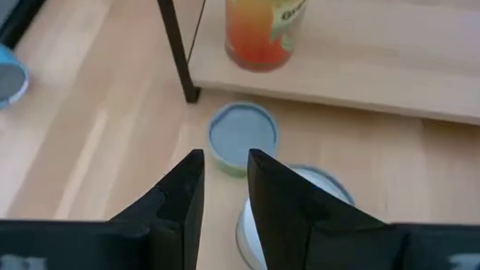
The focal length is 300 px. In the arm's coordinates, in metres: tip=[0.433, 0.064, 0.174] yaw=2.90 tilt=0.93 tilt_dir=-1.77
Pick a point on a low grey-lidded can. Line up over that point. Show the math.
Low grey-lidded can: pixel (242, 134)
Spot straight below the gripper: (220, 241)
Error right in the picture ≈ 0.024 m
Error up in the picture ≈ 0.087 m
Picture right, in the arm's axes = (cos(yaw), sin(yaw)) = (cos(2.90), sin(2.90)) = (-0.971, 0.239)
Picture up, in the arm's axes = (-sin(yaw), cos(yaw)) = (-0.239, -0.971)
Move = error right × picture right + error up × picture up = 0.024 × (-0.971, 0.239) + 0.087 × (-0.239, -0.971) = (-0.044, -0.079) m
New position = tip + move = (0.433, 0.064) + (-0.044, -0.079) = (0.389, -0.015) m
Length of the move = √((-0.044)² + (-0.079)²) = 0.090 m
Lined up to begin with (within 0.02 m)? 0.090 ≥ 0.02, so no
